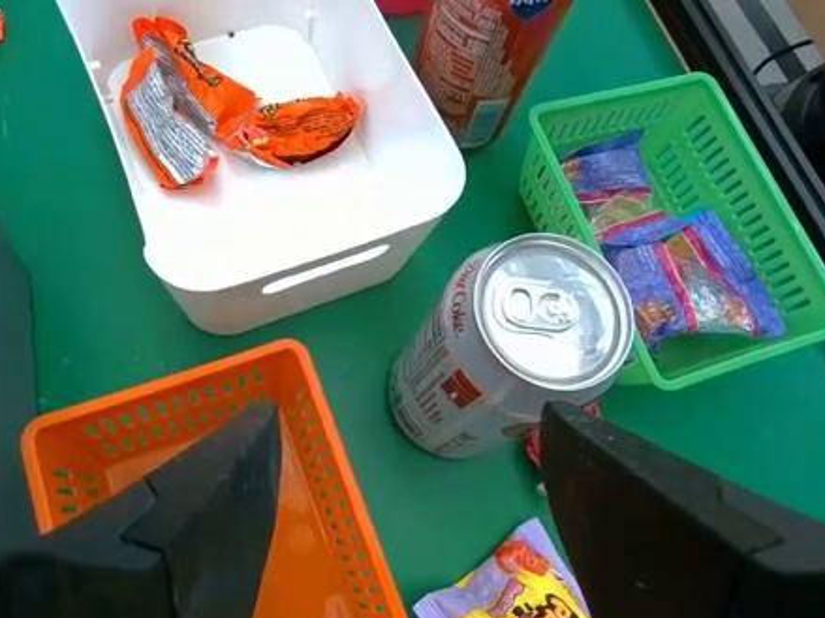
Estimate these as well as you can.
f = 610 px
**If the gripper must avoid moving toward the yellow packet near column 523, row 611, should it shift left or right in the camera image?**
left

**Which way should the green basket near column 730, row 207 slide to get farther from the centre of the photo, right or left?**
right

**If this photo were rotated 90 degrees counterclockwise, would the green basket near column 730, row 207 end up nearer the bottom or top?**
top

